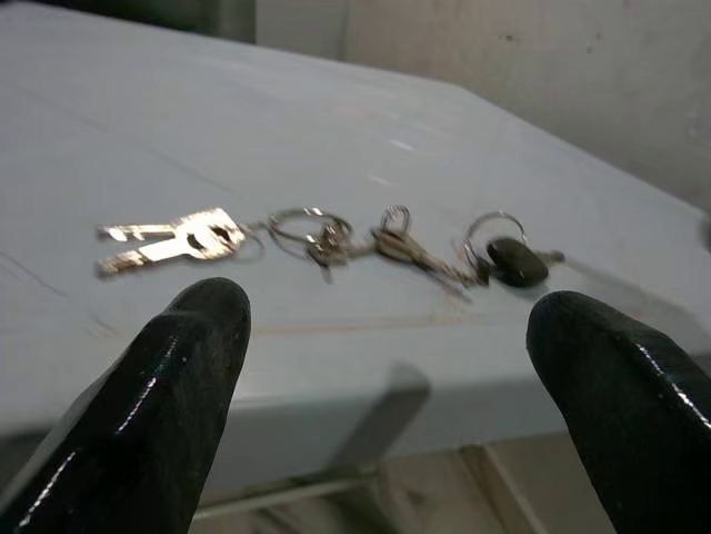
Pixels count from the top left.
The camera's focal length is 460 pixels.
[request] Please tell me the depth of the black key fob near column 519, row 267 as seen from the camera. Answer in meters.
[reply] About 0.236 m
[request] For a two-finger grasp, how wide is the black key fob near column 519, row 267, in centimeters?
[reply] About 3.2 cm
